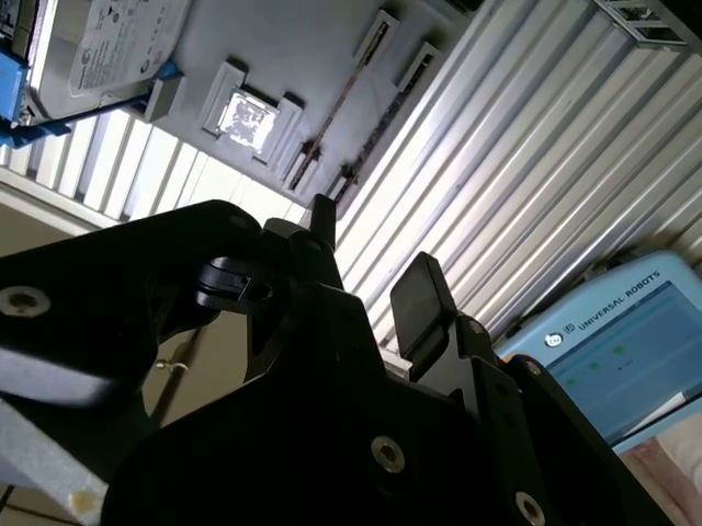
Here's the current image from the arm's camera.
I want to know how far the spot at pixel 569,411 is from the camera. ~10.0 cm
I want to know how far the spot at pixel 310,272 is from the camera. ~10.2 cm
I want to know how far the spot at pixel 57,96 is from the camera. ~20.6 cm
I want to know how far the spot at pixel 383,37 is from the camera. ~29.2 cm
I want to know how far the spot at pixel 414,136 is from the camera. ~34.8 cm
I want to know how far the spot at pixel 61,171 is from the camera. ~36.4 cm
